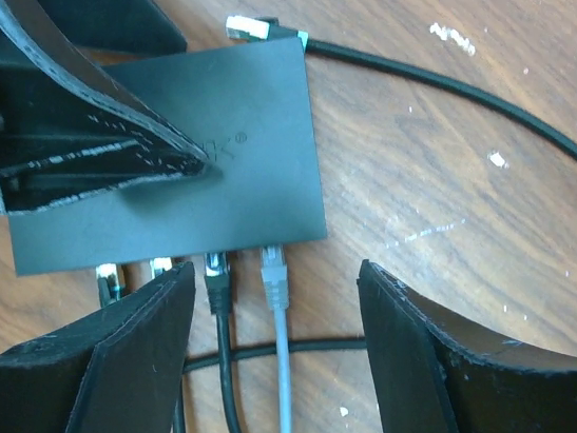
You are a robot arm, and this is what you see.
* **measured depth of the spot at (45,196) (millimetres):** 152
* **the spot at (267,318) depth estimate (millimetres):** 227
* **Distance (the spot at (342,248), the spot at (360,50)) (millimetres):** 107
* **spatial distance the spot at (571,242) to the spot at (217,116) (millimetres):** 197
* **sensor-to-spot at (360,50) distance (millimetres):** 225
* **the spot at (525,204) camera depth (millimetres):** 223
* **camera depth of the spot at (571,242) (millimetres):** 223
